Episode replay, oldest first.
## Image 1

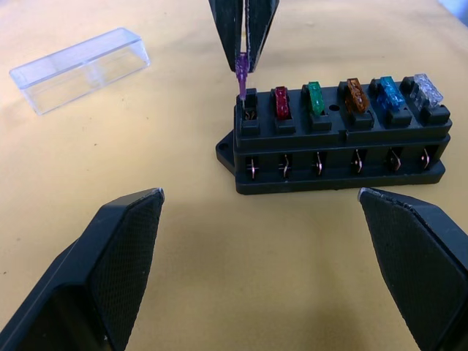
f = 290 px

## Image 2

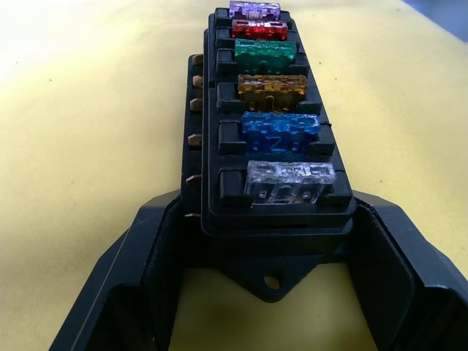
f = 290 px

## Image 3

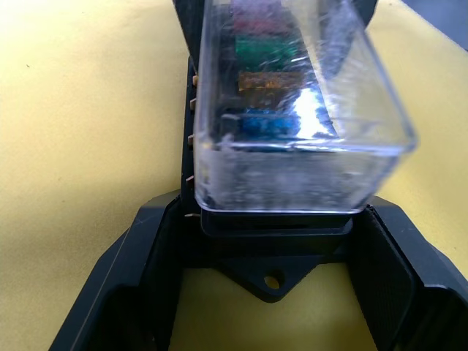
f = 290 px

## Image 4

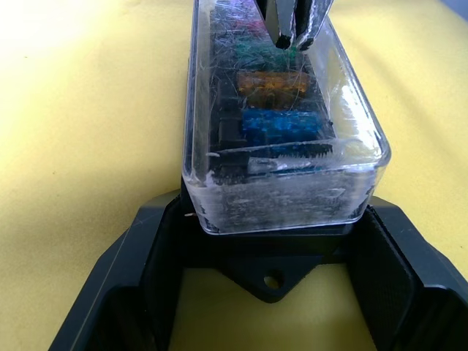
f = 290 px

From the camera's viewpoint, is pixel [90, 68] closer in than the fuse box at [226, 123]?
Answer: No
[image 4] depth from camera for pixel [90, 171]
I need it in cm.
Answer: 10.7 centimeters
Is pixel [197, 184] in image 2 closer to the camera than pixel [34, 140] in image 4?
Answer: Yes
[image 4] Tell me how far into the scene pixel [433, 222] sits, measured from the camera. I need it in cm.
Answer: 9.5 centimeters
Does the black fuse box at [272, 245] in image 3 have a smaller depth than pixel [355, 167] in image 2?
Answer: Yes
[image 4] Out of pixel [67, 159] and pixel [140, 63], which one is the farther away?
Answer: Pixel [140, 63]
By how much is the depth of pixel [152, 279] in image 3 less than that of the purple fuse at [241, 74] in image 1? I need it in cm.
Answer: 6.5 centimeters
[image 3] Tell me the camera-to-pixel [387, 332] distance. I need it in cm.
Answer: 6.5 centimeters
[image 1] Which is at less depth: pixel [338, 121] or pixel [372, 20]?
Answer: Pixel [338, 121]
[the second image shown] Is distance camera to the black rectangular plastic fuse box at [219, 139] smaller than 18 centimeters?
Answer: Yes
